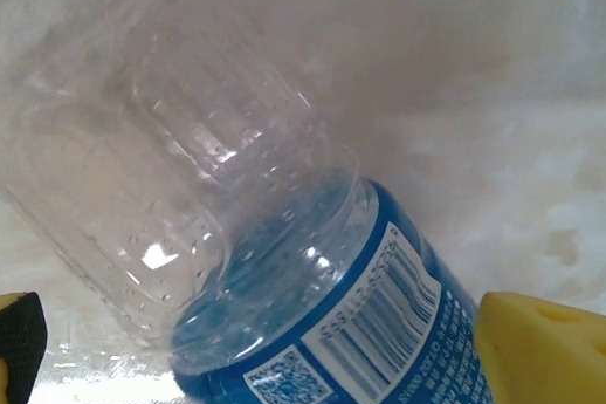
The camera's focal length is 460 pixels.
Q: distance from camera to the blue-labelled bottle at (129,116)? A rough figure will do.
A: 0.13 m
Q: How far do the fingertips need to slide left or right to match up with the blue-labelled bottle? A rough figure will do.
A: left by 0.04 m
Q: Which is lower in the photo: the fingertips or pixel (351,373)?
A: pixel (351,373)
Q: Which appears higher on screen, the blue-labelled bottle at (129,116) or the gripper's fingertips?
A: the blue-labelled bottle at (129,116)
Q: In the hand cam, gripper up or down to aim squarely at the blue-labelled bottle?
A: up
